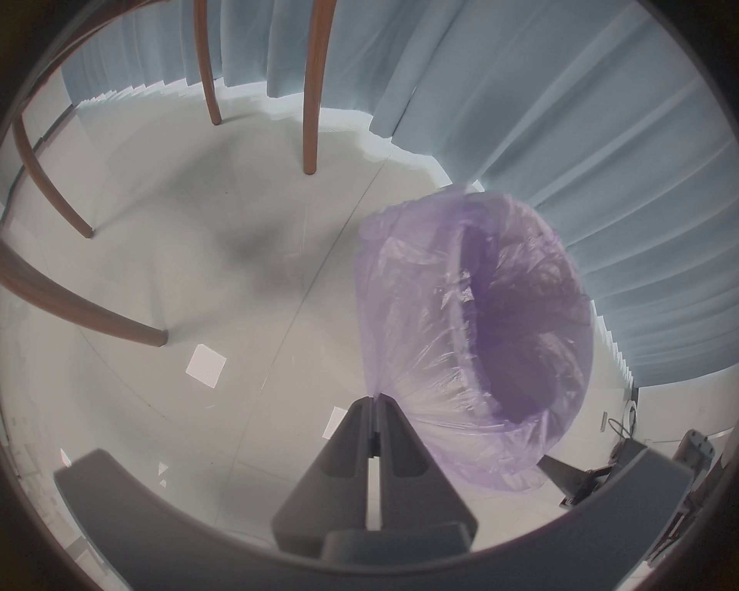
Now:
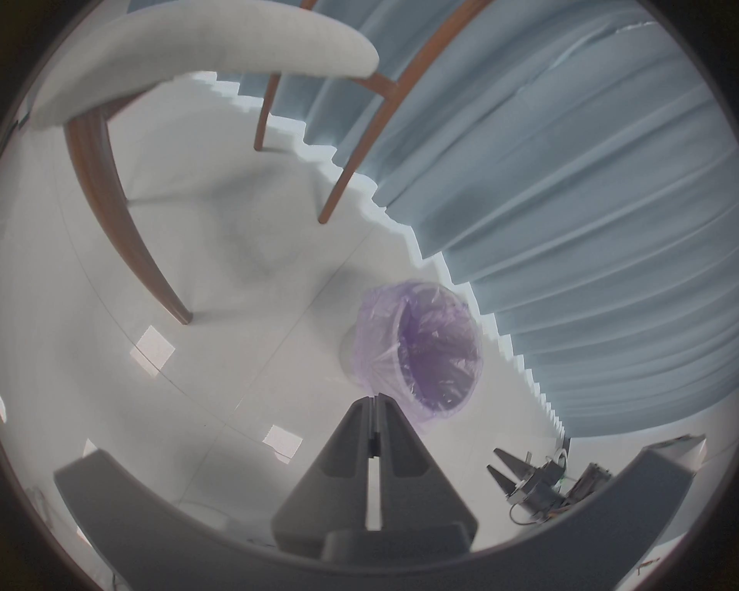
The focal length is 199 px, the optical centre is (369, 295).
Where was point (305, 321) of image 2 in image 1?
[310, 306]
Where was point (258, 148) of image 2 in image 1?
[217, 122]
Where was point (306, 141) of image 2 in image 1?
[271, 94]
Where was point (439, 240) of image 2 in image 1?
[473, 163]
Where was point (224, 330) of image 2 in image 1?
[206, 343]
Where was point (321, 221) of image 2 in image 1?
[308, 171]
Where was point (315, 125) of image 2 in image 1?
[275, 72]
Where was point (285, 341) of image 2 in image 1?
[286, 340]
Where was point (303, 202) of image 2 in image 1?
[281, 158]
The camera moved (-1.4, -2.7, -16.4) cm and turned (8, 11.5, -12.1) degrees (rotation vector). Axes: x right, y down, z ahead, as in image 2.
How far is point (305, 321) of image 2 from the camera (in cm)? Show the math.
In image 1: (310, 306)
Lens distortion: small
Corrected for the turn = (310, 306) rotated by (-8, -11.5, 12.1) degrees = (258, 318)
Shift in x = 258 - 305 = -47 px
Pixels from centre = 258 - 369 = -111 px
Depth = (focal length * move right - pixels from centre * move ahead) / shift = (199 * (-1.4) - (-111) * (-16.4)) / (-47) = (-278.6 - 1820.4) / (-47) = -2099 / (-47) = 44.7 cm
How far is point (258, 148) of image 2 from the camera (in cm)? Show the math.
In image 1: (217, 122)
Lens distortion: too large to triangulate
Depth ≈ 49.3 cm
